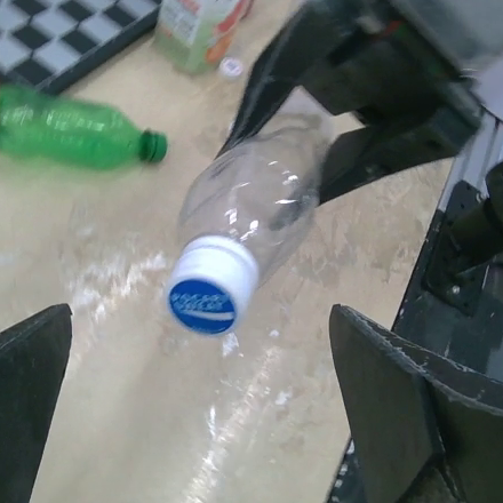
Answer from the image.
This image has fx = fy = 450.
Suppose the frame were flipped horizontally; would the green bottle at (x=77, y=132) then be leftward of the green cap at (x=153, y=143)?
No.
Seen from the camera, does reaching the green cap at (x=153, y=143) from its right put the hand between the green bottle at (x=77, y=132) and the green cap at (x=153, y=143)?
No.
